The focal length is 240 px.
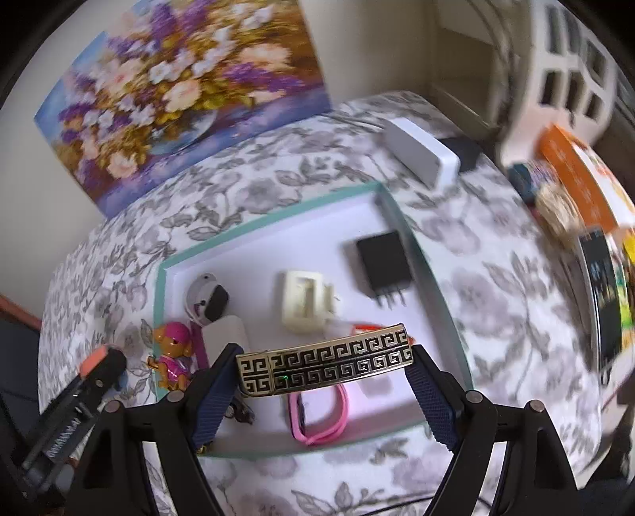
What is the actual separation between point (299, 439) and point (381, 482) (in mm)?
86

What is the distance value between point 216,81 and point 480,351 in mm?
530

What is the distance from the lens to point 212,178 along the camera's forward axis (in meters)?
0.36

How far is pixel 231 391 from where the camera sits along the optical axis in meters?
0.09

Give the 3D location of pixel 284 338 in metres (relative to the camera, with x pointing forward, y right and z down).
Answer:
(0.226, -0.035, 0.056)

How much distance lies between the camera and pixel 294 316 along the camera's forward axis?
7.93 inches

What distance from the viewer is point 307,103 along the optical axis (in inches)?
14.11

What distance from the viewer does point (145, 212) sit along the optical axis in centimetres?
38.8

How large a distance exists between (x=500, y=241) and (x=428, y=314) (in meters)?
0.13

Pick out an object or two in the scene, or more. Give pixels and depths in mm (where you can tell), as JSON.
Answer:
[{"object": "pink band", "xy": [318, 417]}, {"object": "black-and-gold patterned bar", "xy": [326, 359], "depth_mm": 100}]

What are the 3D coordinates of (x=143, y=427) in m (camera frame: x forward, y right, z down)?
(0.051, -0.057, 0.047)

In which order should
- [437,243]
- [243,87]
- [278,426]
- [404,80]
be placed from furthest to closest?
[404,80], [243,87], [437,243], [278,426]

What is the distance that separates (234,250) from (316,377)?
0.739ft

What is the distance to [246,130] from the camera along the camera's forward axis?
1.246ft

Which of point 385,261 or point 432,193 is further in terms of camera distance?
point 432,193

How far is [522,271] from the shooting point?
200mm

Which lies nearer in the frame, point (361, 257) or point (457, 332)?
point (457, 332)

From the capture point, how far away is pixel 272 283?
0.25m
